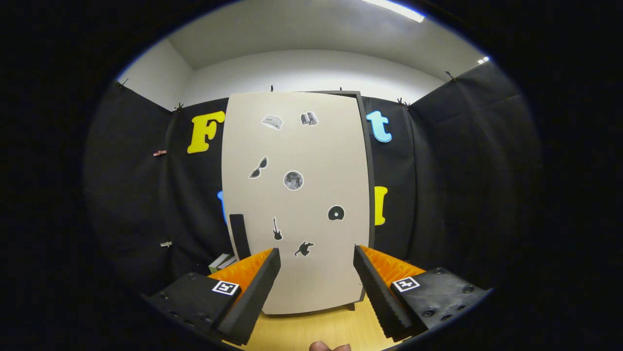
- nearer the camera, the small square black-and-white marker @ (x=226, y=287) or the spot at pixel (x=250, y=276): the small square black-and-white marker @ (x=226, y=287)
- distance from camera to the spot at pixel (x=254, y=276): 89mm
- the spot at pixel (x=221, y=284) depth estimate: 62mm
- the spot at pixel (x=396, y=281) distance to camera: 73mm
